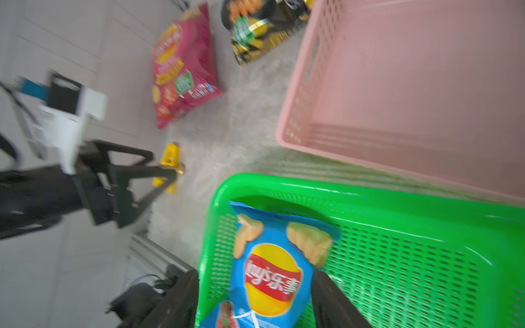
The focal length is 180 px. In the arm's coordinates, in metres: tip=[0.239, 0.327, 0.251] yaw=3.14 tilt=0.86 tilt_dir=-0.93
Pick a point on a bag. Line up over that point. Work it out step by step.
Bag: pixel (269, 270)
Spot straight below the gripper: (342, 233)
Error right in the picture ≈ -0.078 m
Error up in the picture ≈ -0.042 m
Picture right, in the arm's axes = (cos(yaw), sin(yaw)) = (cos(3.14), sin(3.14)) = (-1.000, 0.002)
Picture up, in the arm's axes = (-sin(yaw), cos(yaw)) = (-0.002, -1.000)
Move = error right · picture right + error up · picture up = -0.078 · (-1.000, 0.002) + (-0.042) · (-0.002, -1.000) = (0.078, 0.042) m
New position = tip + move = (0.239, 0.327) + (0.078, 0.042) = (0.317, 0.369) m
Distance to move = √(0.078² + 0.042²) = 0.089 m
Lined up already (within 0.02 m)? 0.089 ≥ 0.02, so no
